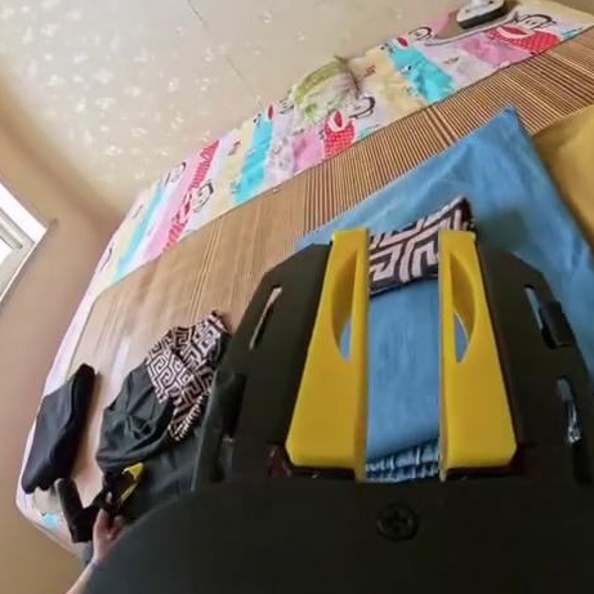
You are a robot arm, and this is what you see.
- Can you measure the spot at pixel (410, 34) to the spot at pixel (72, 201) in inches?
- 80.6 inches
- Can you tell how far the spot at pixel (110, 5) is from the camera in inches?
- 46.9 inches
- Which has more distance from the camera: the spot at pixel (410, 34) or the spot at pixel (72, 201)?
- the spot at pixel (72, 201)
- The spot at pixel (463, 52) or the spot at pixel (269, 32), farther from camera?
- the spot at pixel (269, 32)
